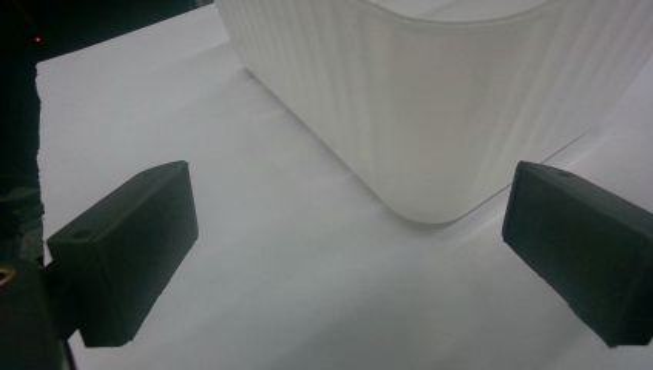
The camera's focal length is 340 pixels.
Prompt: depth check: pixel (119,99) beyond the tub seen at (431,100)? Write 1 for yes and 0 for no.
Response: 1

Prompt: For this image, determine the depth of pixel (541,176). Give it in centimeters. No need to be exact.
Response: 8 cm, roughly.

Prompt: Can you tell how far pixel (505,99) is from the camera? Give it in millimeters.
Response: The depth is 97 mm.

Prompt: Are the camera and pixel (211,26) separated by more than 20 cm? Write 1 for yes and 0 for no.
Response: 1

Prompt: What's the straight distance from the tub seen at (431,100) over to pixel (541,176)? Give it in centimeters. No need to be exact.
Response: approx 3 cm

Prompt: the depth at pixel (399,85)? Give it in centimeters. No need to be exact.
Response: 10 cm from the camera.

